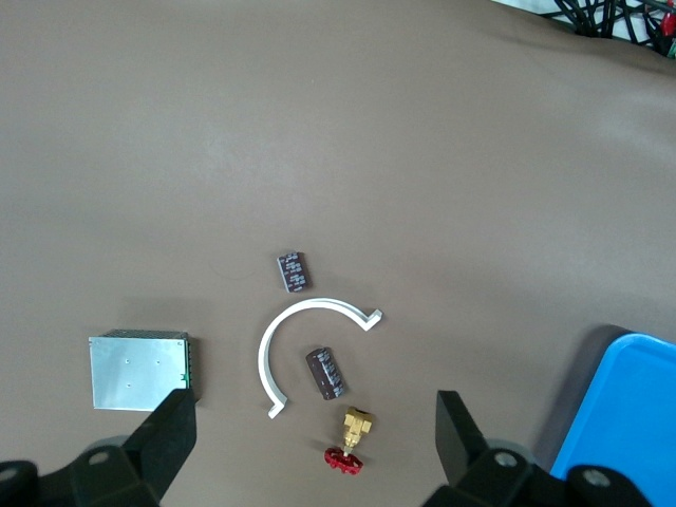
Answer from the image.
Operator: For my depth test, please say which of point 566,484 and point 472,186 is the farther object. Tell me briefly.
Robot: Seen from the camera, of point 566,484 and point 472,186 the further one is point 472,186.
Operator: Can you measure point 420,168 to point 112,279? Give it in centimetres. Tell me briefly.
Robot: The 3D distance between point 420,168 and point 112,279 comes to 44 centimeters.
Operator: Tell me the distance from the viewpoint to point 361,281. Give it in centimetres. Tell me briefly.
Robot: Point 361,281 lies at roughly 53 centimeters from the camera.
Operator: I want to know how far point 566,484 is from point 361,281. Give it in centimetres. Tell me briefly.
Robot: As the crow flies, point 566,484 to point 361,281 is 44 centimeters.
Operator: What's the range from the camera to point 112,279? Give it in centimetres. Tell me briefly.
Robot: The z-distance from the camera to point 112,279 is 56 centimeters.
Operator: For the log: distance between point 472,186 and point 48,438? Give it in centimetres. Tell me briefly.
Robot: Measured in 3D, the distance from point 472,186 to point 48,438 is 69 centimeters.
